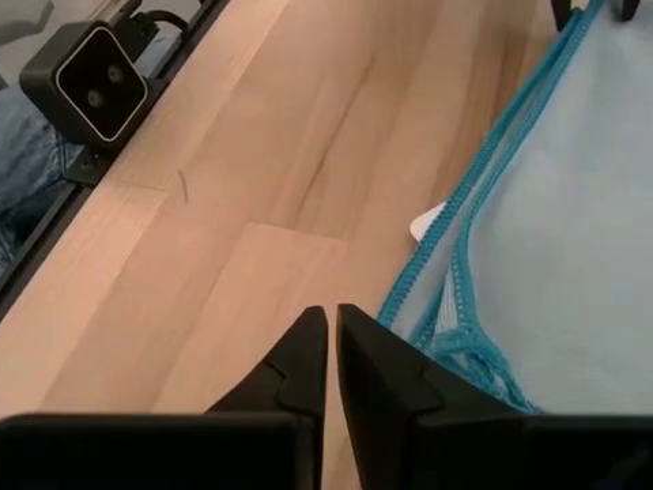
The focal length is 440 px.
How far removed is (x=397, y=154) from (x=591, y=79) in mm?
89

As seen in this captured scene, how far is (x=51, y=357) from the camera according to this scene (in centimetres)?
17.0

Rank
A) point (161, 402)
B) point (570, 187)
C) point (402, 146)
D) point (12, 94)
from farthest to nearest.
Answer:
point (12, 94) → point (402, 146) → point (570, 187) → point (161, 402)

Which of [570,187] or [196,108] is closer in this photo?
[570,187]

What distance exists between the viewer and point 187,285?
17.8 centimetres

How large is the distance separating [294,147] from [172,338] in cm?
10.3

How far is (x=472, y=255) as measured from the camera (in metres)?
0.17

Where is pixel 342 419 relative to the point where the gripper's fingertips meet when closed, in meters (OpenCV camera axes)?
(0.004, 0.038, 0.033)

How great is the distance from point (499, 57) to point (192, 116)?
0.16 metres

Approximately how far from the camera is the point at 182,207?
0.20 m

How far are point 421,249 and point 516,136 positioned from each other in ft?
0.21

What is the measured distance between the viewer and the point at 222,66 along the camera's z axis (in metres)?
0.25

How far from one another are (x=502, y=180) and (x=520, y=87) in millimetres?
53

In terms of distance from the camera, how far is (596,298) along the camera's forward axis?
15.1cm

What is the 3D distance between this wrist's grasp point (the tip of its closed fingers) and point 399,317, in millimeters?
53

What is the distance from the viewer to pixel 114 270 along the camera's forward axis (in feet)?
0.62

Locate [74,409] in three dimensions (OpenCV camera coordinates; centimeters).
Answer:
(-9.5, 6.2, 15.7)

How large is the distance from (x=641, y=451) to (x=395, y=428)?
34 millimetres

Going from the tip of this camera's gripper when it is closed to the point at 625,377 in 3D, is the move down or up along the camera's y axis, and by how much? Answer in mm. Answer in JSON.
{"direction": "down", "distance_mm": 20}

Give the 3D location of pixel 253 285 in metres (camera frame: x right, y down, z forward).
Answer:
(-0.029, 0.016, 0.173)

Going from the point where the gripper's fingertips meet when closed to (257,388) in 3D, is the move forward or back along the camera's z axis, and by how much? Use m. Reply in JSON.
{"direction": "back", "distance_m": 0.046}

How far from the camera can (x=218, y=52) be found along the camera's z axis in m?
0.26

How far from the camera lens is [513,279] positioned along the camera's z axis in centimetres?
15.9

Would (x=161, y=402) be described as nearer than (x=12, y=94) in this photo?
Yes

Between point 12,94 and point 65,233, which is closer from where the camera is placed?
point 65,233

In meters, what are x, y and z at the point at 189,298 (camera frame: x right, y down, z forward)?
(-0.056, 0.022, 0.174)

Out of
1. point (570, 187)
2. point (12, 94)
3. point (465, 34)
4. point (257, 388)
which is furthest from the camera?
point (12, 94)
